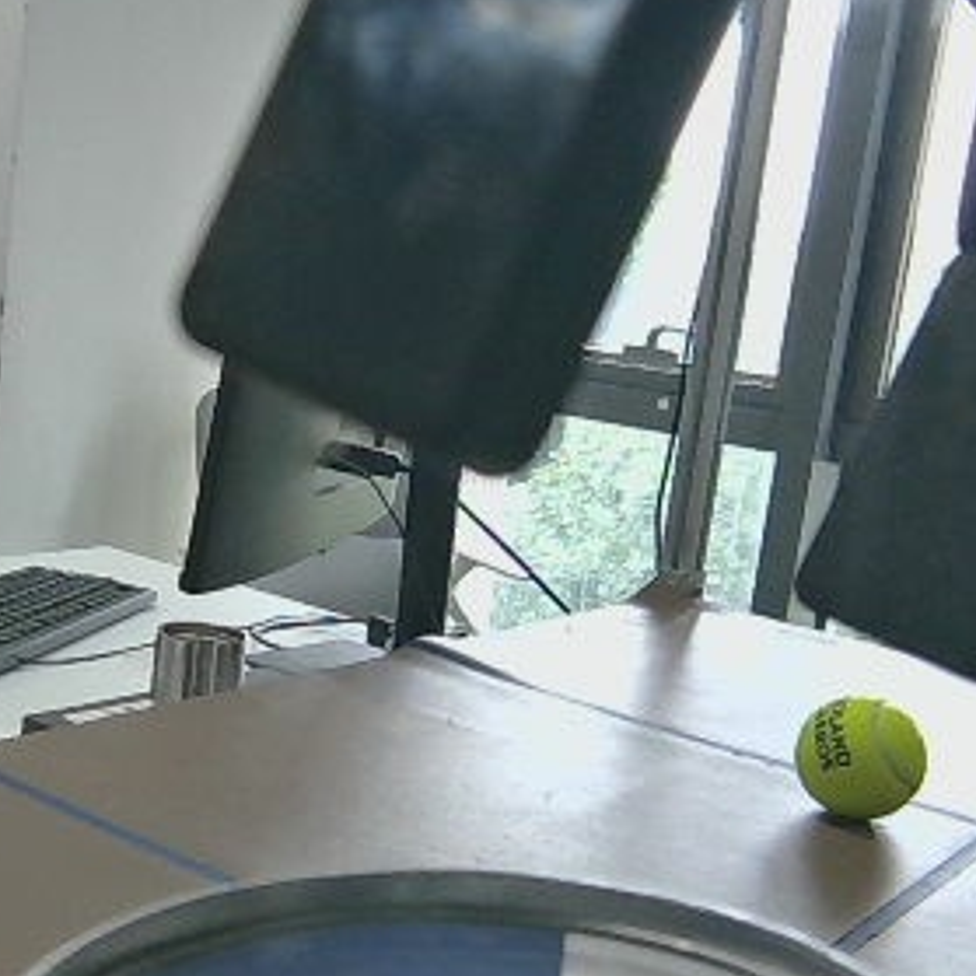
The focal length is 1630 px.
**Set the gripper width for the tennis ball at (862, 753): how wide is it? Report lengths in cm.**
6.5 cm

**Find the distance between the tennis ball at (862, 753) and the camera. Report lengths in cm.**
84.7 cm

